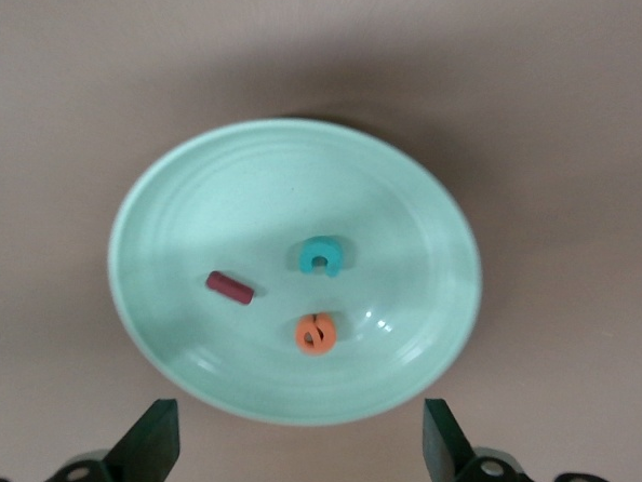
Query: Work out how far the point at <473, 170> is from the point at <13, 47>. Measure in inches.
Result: 9.1 in
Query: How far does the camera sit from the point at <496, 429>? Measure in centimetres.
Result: 30.9 cm
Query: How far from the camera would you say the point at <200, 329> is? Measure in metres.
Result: 0.263 m
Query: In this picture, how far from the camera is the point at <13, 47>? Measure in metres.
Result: 0.200 m
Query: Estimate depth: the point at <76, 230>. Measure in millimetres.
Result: 245 mm
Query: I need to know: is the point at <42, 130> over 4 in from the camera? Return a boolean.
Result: true
